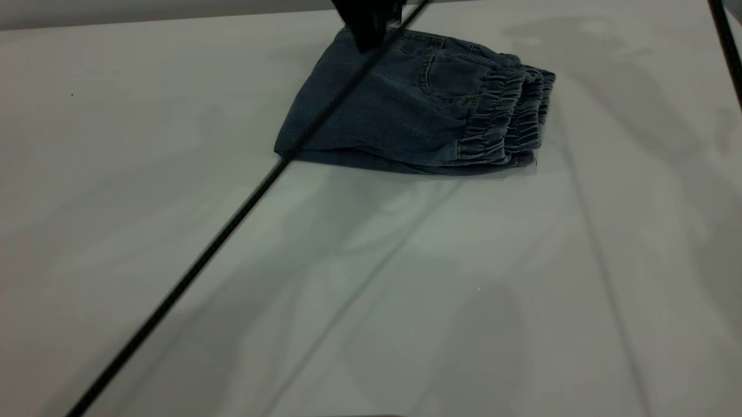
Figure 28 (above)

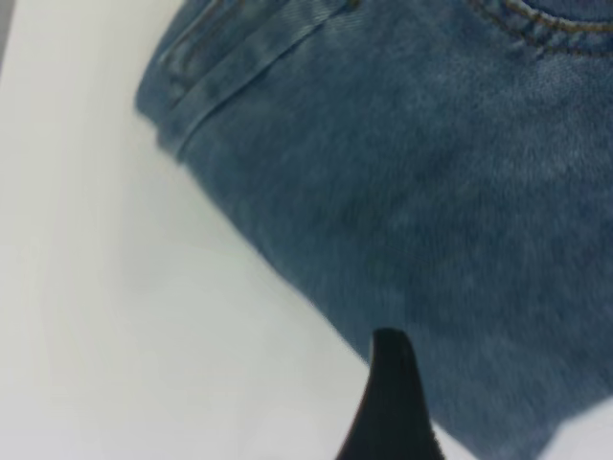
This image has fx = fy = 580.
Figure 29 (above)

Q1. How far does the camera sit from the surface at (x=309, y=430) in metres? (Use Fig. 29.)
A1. 0.24

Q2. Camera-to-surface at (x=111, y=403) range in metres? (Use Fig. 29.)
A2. 0.28

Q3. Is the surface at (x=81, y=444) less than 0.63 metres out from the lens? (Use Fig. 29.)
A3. Yes.

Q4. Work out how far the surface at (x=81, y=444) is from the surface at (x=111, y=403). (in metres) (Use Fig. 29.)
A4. 0.03

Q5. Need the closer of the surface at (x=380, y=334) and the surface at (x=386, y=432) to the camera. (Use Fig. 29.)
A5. surface at (x=386, y=432)

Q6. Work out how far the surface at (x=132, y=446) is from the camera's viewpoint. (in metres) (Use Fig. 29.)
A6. 0.27

